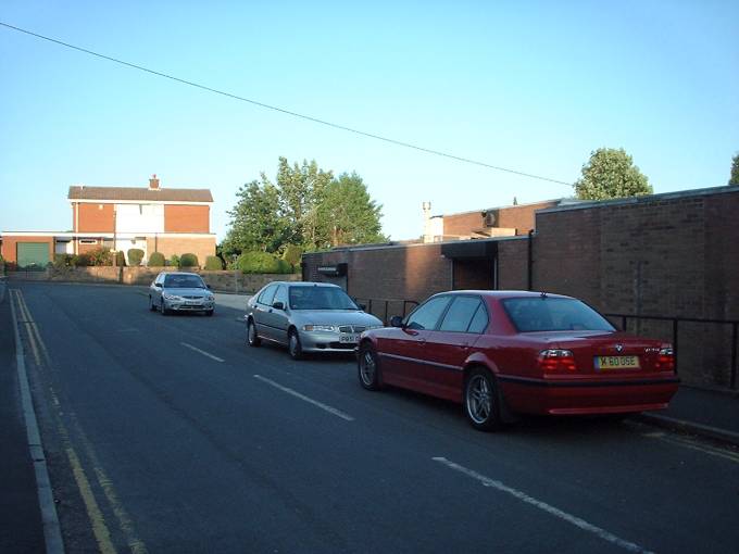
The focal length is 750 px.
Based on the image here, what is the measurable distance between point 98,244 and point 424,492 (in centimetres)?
7355

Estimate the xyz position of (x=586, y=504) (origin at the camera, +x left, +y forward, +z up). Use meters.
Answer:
(-1.63, 5.66, -1.71)

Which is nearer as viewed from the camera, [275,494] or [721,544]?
[721,544]

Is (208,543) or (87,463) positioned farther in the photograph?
(87,463)

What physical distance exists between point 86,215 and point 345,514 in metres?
74.2

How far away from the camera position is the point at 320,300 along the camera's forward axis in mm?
15781

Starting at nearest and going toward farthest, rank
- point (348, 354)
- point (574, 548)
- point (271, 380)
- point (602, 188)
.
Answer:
point (574, 548) < point (271, 380) < point (348, 354) < point (602, 188)

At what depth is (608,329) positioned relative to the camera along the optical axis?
8.45m

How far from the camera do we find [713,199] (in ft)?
38.3

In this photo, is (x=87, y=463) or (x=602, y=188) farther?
(x=602, y=188)

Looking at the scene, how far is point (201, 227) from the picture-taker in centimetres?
7706

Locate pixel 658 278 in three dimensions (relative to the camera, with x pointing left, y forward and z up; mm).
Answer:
(-4828, 12602, -27)

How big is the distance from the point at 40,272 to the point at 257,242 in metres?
19.0

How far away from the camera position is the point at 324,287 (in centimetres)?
1614

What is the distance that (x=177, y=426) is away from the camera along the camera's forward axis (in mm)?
8398

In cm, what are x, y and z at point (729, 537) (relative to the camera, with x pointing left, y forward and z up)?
(-239, 500, -173)

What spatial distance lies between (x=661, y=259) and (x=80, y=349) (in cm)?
1172

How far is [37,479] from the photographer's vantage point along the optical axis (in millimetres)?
6180

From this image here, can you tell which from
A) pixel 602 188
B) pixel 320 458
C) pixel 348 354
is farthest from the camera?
pixel 602 188

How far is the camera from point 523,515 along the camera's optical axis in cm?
539

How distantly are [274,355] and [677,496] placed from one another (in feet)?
34.8

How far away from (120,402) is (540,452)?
18.2ft

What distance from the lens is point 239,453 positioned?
7176 mm
